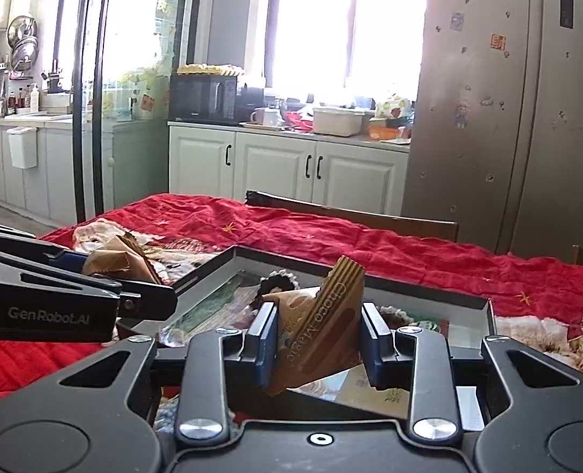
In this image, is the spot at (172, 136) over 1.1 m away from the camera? Yes
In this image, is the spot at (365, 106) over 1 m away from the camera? Yes
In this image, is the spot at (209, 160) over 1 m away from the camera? Yes
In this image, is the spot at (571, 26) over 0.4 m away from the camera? Yes
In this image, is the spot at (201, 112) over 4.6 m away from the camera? No
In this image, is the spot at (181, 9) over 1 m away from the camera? Yes
